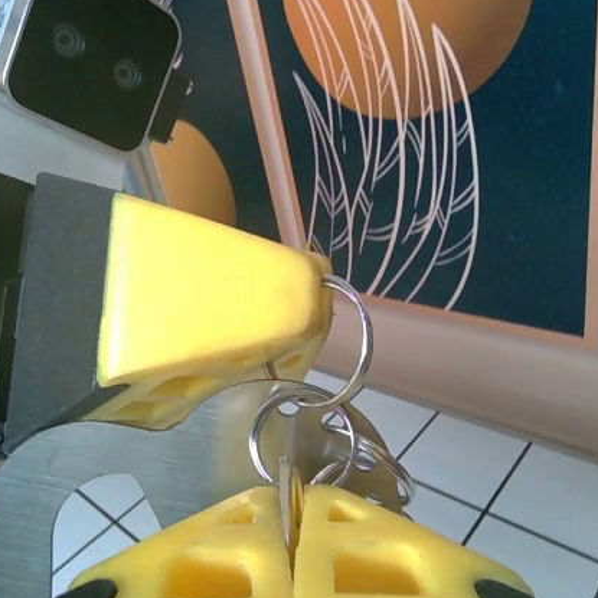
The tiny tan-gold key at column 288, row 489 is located 9 millimeters from the end effector's fingertips.
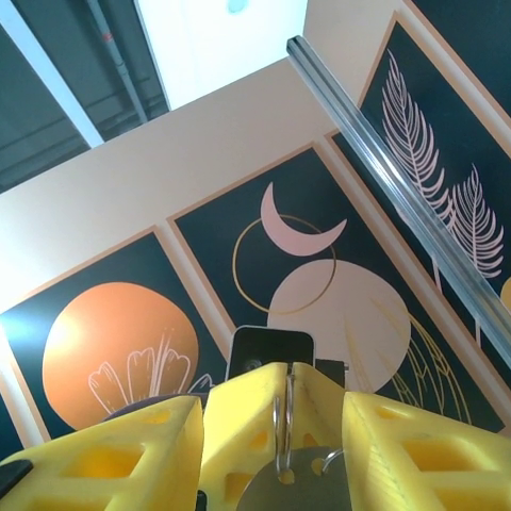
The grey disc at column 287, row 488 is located 22 millimeters from the end effector's fingertips.
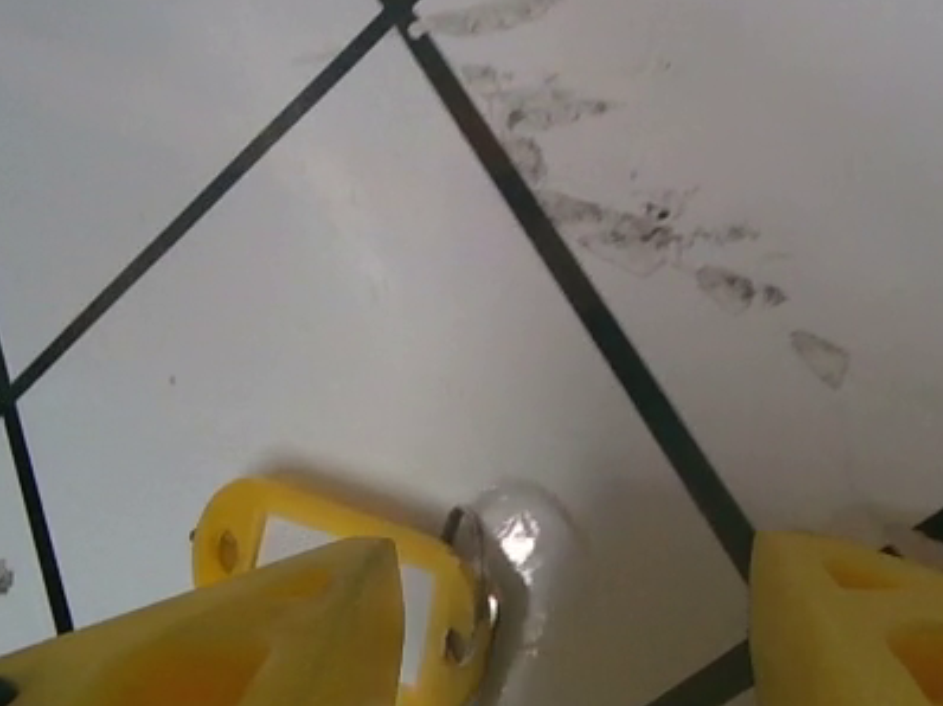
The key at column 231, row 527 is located 57 millimeters from the end effector's fingertips.
